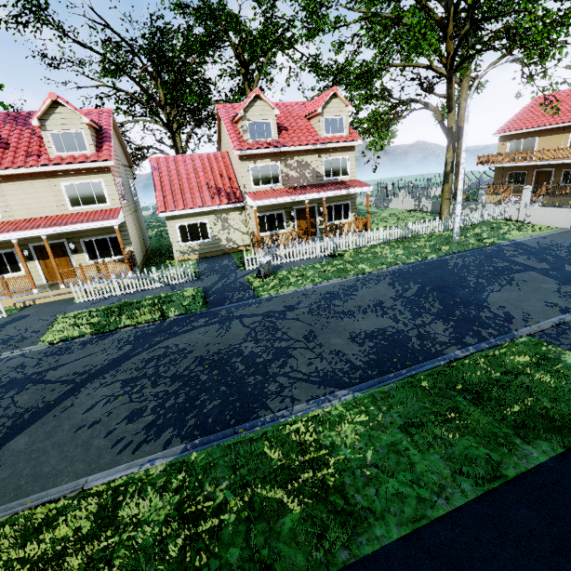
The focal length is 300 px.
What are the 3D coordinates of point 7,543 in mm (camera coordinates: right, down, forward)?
(-4298, 3993, 4706)

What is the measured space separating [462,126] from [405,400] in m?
36.8

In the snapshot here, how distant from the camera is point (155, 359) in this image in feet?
30.4

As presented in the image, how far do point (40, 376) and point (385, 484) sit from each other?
998 centimetres

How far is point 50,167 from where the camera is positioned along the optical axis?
15.0m

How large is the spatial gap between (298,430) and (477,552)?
3196 mm

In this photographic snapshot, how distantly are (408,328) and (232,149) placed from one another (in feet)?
52.8

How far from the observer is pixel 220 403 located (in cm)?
716

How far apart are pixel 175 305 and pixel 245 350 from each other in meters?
5.34

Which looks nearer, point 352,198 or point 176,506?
point 176,506

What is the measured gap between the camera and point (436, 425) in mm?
5807

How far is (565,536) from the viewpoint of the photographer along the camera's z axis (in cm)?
391

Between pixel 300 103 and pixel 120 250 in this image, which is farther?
pixel 300 103

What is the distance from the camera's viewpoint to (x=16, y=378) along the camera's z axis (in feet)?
30.0

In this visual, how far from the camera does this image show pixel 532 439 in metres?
5.27

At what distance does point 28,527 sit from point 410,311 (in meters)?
10.6

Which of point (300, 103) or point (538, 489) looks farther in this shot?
point (300, 103)

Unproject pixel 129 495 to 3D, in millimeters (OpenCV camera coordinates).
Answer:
(-2707, 3642, 5249)

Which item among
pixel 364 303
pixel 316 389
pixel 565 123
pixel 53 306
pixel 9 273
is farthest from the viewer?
pixel 565 123

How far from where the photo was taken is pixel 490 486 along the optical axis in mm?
4586

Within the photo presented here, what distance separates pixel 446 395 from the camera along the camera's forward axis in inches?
257

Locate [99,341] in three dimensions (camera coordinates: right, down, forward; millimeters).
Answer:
(-6664, 2012, 10803)

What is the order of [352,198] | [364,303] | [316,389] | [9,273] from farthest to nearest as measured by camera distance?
1. [352,198]
2. [9,273]
3. [364,303]
4. [316,389]
